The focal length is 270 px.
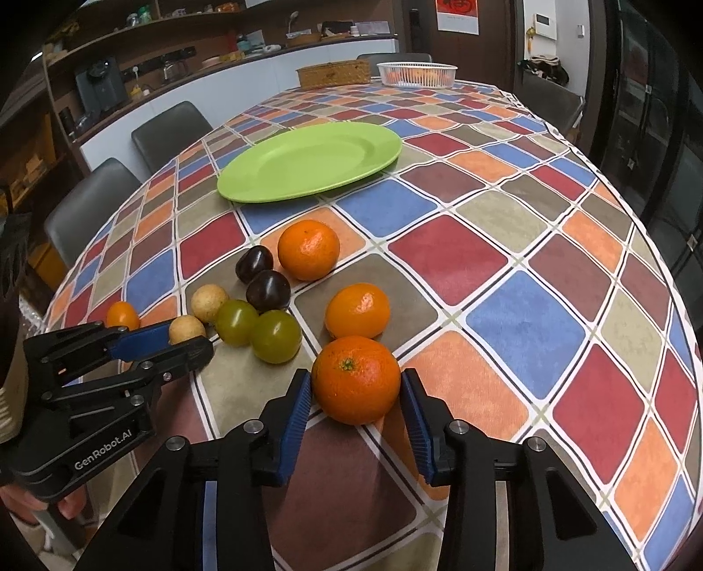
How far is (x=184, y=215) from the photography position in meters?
0.274

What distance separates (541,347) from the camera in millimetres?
132

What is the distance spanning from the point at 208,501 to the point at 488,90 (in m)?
1.119

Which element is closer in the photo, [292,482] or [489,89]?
[292,482]

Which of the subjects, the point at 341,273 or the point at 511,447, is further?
the point at 341,273

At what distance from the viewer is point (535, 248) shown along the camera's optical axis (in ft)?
0.583

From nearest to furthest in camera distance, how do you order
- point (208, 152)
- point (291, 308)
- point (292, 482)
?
1. point (292, 482)
2. point (291, 308)
3. point (208, 152)

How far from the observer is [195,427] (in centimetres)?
12.6

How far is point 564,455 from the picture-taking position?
0.305 ft

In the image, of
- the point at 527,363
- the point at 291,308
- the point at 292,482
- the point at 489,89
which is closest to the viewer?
the point at 292,482

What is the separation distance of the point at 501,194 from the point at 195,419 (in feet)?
1.013

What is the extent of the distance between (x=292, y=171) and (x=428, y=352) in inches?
9.96

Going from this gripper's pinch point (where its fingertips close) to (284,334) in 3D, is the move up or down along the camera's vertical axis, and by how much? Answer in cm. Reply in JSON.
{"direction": "up", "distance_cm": 2.0}

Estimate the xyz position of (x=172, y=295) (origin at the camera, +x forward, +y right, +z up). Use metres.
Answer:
(0.193, -0.156, 0.006)

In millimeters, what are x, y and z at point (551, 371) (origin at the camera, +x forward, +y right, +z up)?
(122, 112, -40)

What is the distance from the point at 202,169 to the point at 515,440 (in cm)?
52.4

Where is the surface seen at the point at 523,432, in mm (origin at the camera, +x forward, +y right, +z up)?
(107, 85, -66)

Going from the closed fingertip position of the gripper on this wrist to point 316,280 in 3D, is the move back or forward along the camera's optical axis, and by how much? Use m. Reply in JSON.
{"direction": "forward", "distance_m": 0.051}

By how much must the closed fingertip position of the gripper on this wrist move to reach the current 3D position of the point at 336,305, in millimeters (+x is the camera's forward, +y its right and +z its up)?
(8, -11, 35)

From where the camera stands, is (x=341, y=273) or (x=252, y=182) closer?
(x=341, y=273)

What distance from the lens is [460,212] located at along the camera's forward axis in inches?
8.22

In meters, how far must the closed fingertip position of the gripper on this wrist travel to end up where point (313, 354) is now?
0.032

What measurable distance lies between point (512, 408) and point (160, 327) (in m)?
0.213

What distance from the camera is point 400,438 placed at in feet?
0.381

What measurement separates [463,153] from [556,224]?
0.500ft

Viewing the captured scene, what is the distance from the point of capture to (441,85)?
592mm

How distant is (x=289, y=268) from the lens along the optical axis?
0.537 ft
